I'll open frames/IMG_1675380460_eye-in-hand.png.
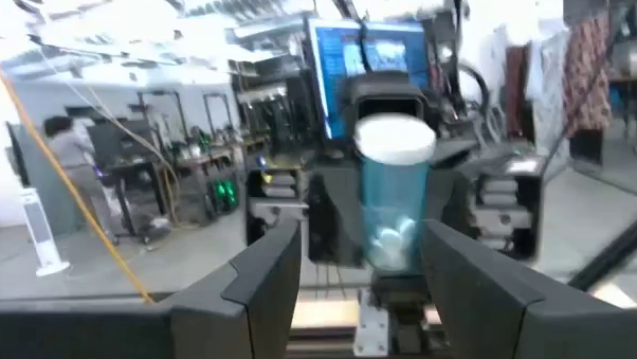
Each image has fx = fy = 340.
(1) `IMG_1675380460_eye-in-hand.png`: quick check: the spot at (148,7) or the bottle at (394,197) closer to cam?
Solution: The bottle at (394,197) is closest.
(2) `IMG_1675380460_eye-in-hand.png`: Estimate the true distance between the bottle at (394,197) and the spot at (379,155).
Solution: Just about 0.02 m.
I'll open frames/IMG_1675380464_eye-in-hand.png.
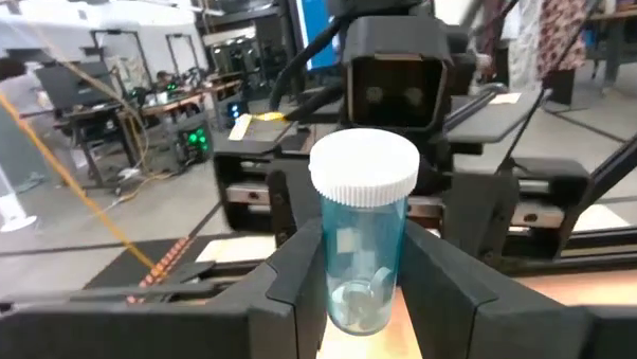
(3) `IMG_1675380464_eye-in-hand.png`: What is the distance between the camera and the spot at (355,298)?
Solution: Estimated at 0.10 m.
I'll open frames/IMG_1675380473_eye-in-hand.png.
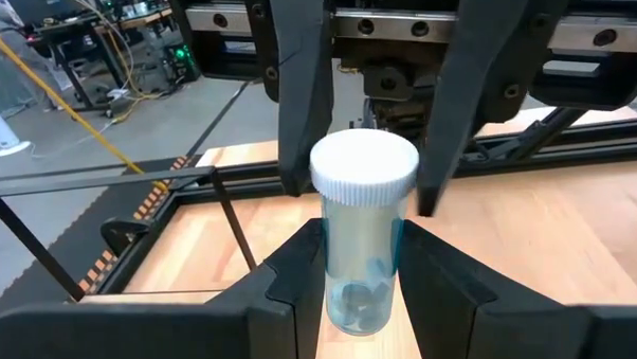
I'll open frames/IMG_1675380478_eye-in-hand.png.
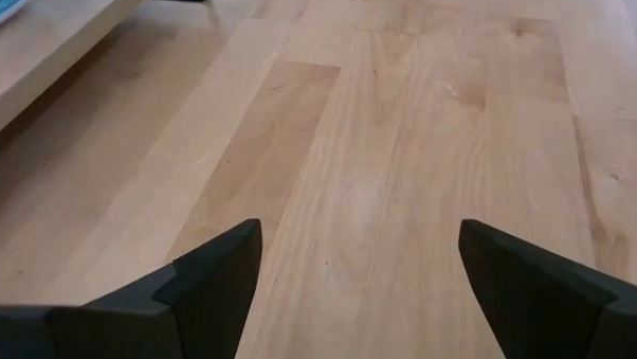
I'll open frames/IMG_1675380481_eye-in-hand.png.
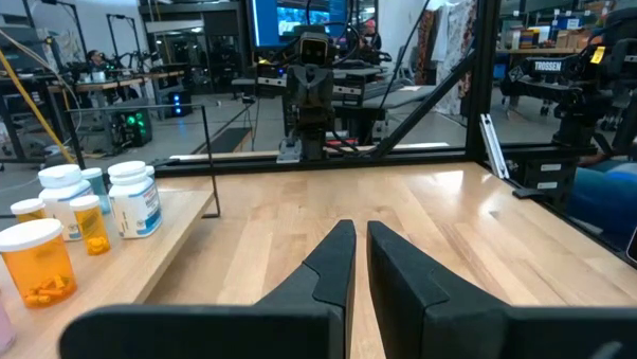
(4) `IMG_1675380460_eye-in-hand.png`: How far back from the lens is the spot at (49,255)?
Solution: The camera is 3.66 m from the spot at (49,255).
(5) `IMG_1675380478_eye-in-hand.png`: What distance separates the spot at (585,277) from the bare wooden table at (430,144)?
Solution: Somewhere around 0.13 m.
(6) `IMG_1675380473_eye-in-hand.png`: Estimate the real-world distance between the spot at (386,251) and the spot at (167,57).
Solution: That's roughly 4.67 m.
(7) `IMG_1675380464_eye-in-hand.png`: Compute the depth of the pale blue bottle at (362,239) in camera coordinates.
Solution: It's 0.09 m away.
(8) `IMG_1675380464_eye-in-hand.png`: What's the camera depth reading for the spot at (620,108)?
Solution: Roughly 3.44 m.
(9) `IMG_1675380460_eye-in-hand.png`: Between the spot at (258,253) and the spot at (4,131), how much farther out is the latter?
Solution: The gap is 4.39 m.
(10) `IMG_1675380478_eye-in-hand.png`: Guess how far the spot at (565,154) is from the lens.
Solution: The depth is 0.17 m.
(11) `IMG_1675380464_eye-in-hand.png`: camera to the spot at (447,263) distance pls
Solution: The depth is 0.07 m.
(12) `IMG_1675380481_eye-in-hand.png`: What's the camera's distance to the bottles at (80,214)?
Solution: Estimated at 0.36 m.
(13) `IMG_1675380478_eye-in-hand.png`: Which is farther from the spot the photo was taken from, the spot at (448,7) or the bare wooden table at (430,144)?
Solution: It would be the spot at (448,7).
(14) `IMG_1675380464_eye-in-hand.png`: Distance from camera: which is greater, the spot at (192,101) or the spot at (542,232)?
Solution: The spot at (192,101) sits farther back.
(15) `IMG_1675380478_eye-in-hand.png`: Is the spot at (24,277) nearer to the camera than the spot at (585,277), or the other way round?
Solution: The spot at (585,277) is closest.
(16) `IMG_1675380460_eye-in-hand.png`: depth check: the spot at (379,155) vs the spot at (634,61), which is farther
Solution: The farther one is the spot at (634,61).
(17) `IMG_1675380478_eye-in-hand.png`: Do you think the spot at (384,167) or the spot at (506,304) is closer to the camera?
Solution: The spot at (506,304) is nearer.
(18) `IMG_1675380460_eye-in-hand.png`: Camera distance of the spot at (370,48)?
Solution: About 1.29 m.
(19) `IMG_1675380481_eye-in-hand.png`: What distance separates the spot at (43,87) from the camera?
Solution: 3.67 m or so.
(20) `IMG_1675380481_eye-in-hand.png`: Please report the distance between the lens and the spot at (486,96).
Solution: Estimated at 0.70 m.
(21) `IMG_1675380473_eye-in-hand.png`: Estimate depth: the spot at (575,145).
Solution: Somewhere near 0.45 m.
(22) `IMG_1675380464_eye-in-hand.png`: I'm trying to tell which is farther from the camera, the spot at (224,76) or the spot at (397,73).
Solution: It's the spot at (224,76).
